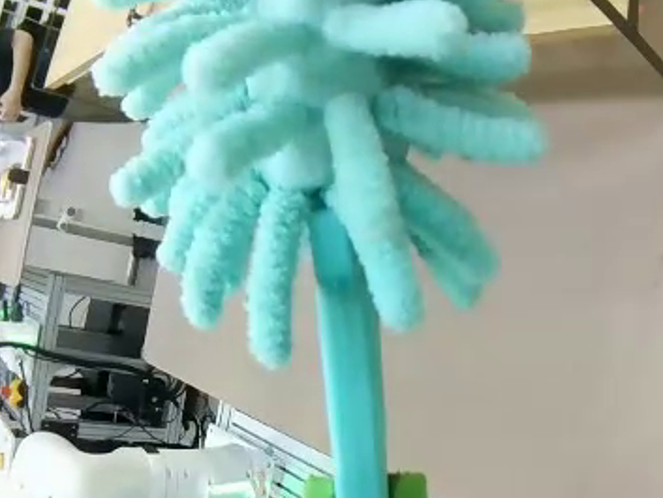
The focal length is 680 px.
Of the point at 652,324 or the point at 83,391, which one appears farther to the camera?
the point at 83,391

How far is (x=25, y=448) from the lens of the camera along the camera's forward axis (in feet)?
3.30

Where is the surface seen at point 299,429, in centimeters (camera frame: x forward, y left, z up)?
(86.4, 4.3, -23.4)

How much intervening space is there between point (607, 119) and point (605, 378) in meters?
0.25

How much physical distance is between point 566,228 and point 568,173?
0.06 m

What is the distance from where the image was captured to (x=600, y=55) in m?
0.63

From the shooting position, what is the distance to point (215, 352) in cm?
107.0

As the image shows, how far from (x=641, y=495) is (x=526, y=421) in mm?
138

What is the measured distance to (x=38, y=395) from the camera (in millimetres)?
2354

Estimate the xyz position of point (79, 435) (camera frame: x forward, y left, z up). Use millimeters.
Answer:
(2513, 1011, -720)

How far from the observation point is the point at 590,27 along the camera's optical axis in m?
0.45

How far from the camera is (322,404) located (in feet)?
2.75

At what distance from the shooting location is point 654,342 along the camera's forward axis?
52.8 cm

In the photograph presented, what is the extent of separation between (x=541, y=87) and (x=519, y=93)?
0.095 feet

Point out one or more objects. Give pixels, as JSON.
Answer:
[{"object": "teal duster", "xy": [316, 76]}]

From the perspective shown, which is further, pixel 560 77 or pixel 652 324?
pixel 560 77

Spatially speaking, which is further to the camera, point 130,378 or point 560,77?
point 130,378

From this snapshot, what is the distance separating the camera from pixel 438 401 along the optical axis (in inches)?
27.46
